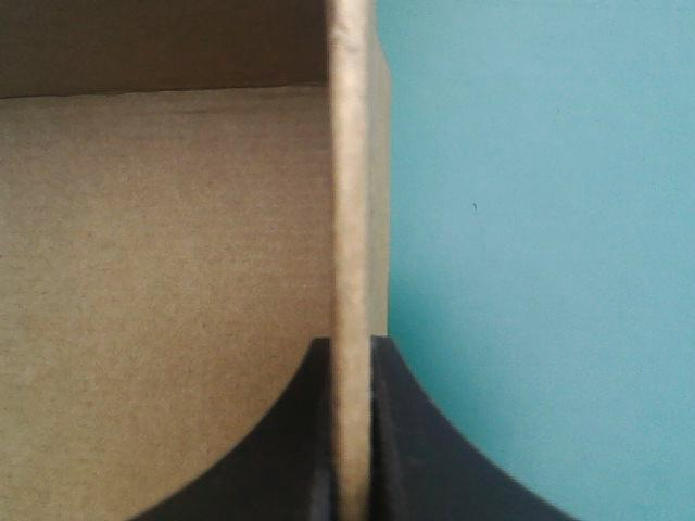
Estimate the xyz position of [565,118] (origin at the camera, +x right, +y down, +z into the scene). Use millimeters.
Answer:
(152, -81, 376)

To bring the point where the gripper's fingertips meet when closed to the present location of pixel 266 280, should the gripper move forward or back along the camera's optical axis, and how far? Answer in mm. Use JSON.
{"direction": "forward", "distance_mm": 60}

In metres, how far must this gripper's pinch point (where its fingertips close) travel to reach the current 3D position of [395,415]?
0.037

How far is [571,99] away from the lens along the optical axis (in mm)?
379

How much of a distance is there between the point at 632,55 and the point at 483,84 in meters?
0.102

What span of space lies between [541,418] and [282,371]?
8.23 inches

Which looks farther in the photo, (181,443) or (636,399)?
(636,399)

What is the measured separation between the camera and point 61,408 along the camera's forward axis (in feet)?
0.630

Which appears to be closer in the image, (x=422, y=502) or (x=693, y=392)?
(x=422, y=502)

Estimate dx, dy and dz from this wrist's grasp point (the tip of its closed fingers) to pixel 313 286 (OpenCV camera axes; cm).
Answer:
(-1.3, -1.5, 6.0)

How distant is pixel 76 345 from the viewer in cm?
19.0

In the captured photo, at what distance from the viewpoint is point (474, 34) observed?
40.9 cm

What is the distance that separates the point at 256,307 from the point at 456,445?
0.115 meters

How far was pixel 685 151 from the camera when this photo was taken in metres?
0.354

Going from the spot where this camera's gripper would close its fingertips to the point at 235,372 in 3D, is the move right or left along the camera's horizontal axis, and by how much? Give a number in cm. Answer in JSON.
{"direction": "left", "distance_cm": 4.0}

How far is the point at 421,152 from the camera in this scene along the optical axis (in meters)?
0.391

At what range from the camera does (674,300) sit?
331 millimetres

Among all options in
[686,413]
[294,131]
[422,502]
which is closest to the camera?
[422,502]

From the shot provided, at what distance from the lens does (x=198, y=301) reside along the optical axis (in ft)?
0.606

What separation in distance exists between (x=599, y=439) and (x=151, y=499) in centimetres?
25.3

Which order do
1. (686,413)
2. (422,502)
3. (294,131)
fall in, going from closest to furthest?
(422,502), (294,131), (686,413)

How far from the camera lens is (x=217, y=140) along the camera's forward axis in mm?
180

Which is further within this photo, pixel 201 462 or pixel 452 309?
pixel 452 309

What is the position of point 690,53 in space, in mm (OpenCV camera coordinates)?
(236, -125, 371)

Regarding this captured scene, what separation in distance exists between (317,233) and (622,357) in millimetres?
242

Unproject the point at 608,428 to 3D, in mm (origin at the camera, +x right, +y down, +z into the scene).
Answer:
(154, 114, 319)

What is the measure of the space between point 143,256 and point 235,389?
0.055 meters
